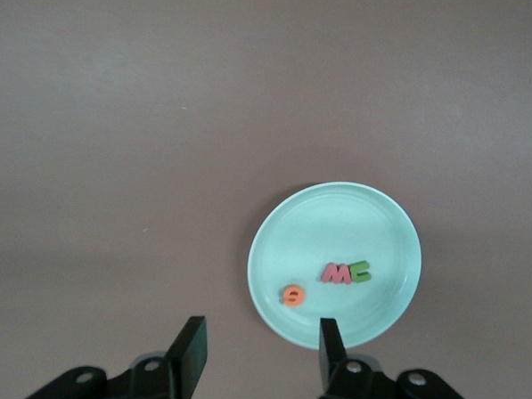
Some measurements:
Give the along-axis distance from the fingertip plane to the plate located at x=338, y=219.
0.235 m

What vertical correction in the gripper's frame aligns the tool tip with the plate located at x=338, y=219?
0.022 m up

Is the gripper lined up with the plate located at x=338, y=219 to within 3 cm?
no

